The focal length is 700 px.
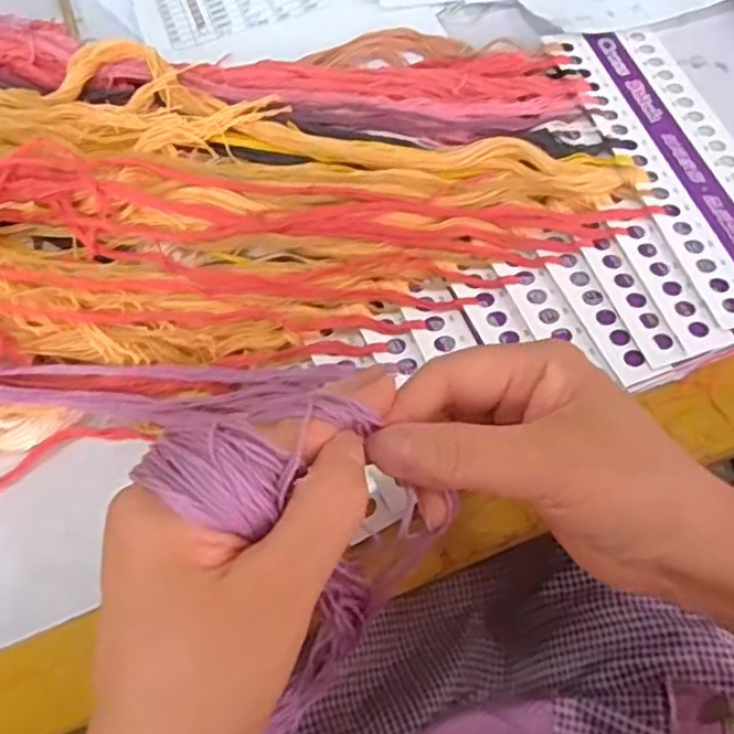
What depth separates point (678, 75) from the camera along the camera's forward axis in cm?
45.6

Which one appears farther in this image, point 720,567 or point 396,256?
point 396,256

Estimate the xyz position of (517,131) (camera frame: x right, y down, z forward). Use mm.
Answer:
(96, -151, 429)

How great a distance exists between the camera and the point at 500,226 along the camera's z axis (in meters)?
0.396

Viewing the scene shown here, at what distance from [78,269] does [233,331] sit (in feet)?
0.287

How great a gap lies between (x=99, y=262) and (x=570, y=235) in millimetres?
264

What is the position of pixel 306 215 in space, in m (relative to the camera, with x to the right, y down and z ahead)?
(-0.034, -0.087, 0.387)

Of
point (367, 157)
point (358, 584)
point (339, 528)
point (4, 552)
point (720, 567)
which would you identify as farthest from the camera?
point (367, 157)

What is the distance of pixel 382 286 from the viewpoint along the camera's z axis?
15.28 inches

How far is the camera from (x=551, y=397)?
256mm

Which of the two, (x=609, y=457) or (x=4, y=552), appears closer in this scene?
(x=609, y=457)

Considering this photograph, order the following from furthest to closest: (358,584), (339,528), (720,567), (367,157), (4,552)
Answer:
(367,157), (4,552), (358,584), (720,567), (339,528)

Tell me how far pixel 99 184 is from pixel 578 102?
0.300 meters

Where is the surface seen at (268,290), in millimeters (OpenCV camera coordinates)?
(-53, -43, 378)

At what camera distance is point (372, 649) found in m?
0.530

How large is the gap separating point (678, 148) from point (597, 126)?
0.051 meters

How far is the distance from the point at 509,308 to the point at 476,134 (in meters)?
0.122

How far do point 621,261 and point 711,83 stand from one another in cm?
17.0

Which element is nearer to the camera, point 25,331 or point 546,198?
point 25,331

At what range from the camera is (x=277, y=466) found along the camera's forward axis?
0.226m

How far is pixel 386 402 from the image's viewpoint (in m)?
0.257

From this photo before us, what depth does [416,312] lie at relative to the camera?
15.28 inches

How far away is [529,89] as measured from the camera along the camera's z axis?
434 millimetres
